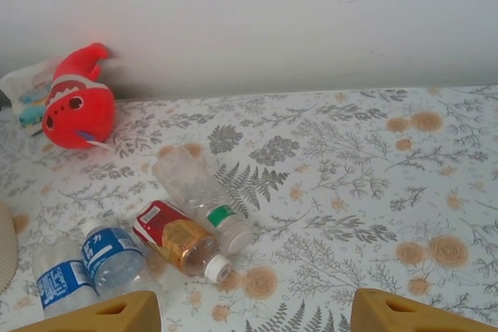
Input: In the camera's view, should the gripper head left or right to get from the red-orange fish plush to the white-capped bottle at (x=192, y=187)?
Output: Right
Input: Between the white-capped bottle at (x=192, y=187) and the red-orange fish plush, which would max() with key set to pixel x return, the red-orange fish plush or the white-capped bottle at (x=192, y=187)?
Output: The white-capped bottle
